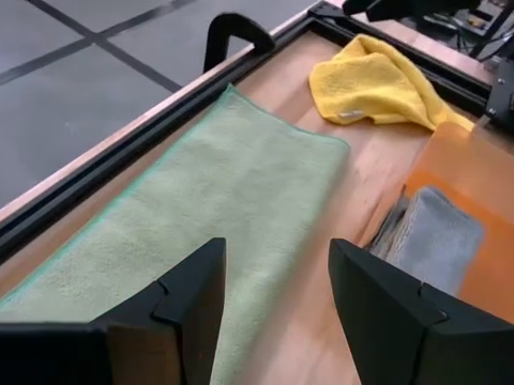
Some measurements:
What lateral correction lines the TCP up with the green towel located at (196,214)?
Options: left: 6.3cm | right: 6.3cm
left: 6.3cm

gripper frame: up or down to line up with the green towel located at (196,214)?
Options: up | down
down

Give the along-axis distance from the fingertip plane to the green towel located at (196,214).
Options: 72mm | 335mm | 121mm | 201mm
201mm

